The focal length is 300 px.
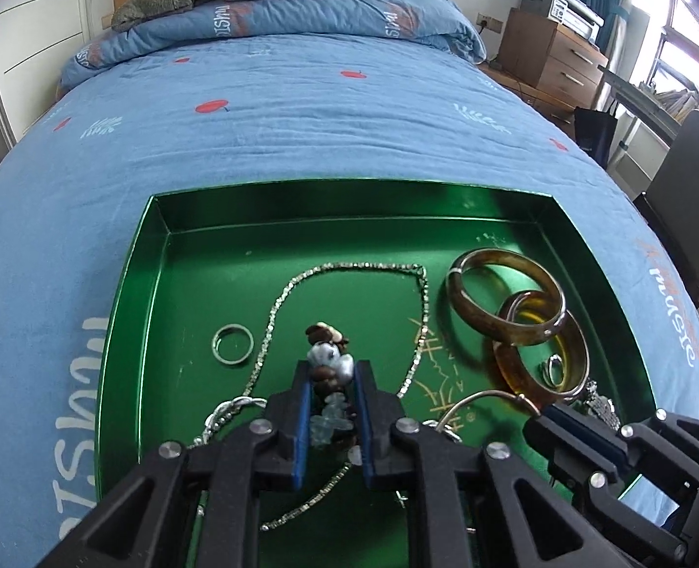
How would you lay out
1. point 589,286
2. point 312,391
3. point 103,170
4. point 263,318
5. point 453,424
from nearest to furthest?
point 312,391
point 453,424
point 263,318
point 589,286
point 103,170

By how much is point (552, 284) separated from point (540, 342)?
1.81 inches

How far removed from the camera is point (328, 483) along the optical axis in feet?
0.347

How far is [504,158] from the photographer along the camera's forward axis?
30.9 cm

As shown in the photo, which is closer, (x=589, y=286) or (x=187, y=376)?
(x=187, y=376)

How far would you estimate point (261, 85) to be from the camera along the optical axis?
13.76 inches

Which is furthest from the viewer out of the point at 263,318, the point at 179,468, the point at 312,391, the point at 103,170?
the point at 103,170

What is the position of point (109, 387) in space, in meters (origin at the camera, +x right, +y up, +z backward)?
(-0.097, -0.042, -0.088)

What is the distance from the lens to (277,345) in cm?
14.1

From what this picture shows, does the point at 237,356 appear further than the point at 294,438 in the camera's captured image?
Yes

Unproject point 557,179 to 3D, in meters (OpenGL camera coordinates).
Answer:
(0.276, 0.138, -0.311)

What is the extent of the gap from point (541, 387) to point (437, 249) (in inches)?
4.25

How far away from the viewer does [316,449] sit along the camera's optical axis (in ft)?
0.372

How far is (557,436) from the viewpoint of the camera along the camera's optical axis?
0.306 ft

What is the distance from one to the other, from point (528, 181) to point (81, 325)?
427 millimetres

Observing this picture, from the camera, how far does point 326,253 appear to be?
0.575 ft

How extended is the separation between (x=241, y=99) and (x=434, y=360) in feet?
1.210

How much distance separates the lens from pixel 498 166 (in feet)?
0.953

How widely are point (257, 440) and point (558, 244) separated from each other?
25.0 cm

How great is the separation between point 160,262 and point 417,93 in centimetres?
43.8

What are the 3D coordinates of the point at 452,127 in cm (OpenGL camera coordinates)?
(13.6, 20.2, -33.4)

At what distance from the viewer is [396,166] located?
0.820 ft

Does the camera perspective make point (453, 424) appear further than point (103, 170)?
No
